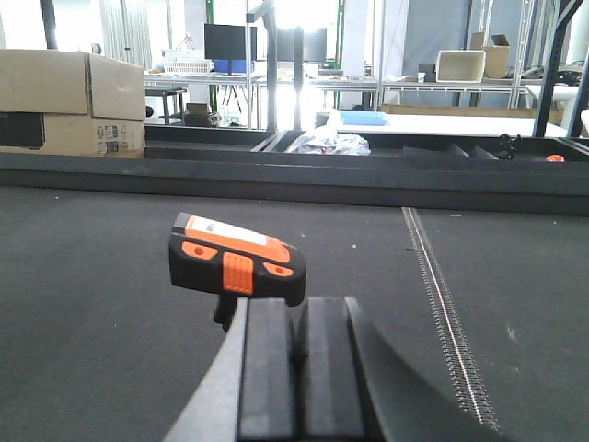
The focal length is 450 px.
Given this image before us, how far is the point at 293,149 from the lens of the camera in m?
1.66

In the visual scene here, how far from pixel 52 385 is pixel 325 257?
39.7 centimetres

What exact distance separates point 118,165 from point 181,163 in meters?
0.14

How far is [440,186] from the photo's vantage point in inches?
35.66

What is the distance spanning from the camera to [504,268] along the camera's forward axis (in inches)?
26.57

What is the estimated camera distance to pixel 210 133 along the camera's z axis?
1987 mm

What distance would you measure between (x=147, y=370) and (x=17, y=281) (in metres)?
0.29

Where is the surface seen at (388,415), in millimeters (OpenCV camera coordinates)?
(15, 33, 73)

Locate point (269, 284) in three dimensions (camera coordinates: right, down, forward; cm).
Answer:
(-1.6, 5.4, 31.5)

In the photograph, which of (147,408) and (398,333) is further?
(398,333)

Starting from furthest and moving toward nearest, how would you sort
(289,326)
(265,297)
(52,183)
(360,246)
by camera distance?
(52,183) → (360,246) → (265,297) → (289,326)

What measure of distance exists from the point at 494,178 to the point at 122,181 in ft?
2.52

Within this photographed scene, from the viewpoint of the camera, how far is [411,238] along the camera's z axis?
0.78m

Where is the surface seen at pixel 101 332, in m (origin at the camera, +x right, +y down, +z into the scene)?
(-0.212, 0.142, 0.516)

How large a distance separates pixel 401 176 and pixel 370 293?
37.1 centimetres

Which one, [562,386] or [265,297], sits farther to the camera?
[562,386]

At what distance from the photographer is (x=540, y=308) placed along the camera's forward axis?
57.5 centimetres

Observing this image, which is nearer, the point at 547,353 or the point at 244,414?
the point at 244,414

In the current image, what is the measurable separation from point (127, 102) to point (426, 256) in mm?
830

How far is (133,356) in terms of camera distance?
476 millimetres

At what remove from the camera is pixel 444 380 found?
449mm

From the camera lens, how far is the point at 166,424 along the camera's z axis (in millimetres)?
391

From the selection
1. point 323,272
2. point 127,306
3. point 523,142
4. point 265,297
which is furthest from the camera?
point 523,142
